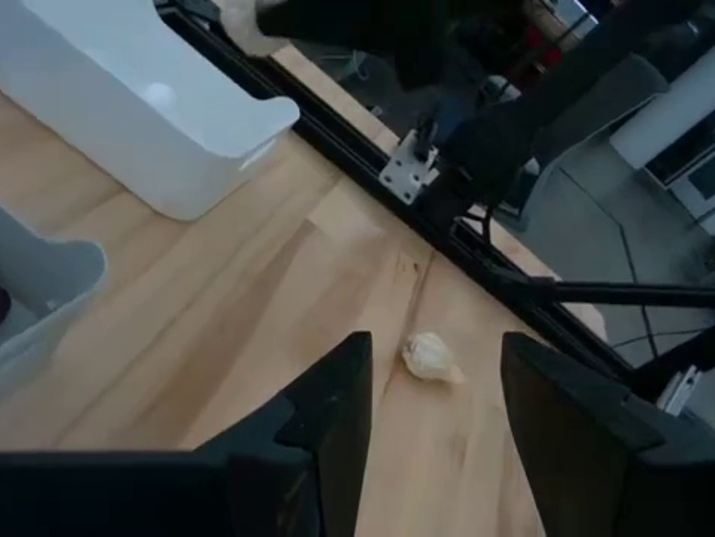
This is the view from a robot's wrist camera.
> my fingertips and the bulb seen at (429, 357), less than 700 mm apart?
Yes
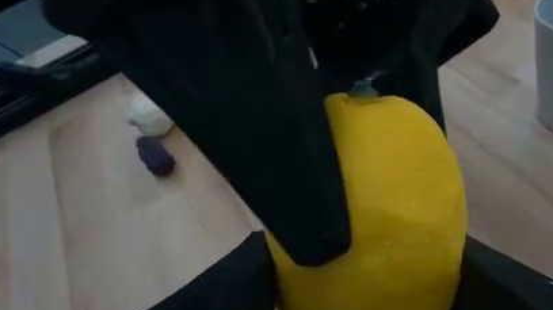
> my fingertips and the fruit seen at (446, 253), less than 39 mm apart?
Yes
